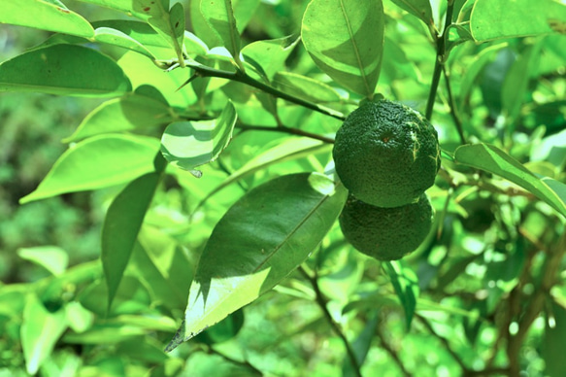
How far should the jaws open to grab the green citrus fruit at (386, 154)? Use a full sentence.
The true width of the green citrus fruit at (386, 154) is 4.2 centimeters.
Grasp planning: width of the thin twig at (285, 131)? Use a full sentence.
The real-world width of the thin twig at (285, 131) is close to 0.3 centimeters.
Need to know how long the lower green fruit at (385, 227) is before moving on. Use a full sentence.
Measured along its longest side, the lower green fruit at (385, 227) is about 3.9 centimeters.
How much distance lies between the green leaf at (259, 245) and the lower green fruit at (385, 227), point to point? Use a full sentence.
Measured in 3D, the distance from the green leaf at (259, 245) to the lower green fruit at (385, 227) is 6.0 centimeters.
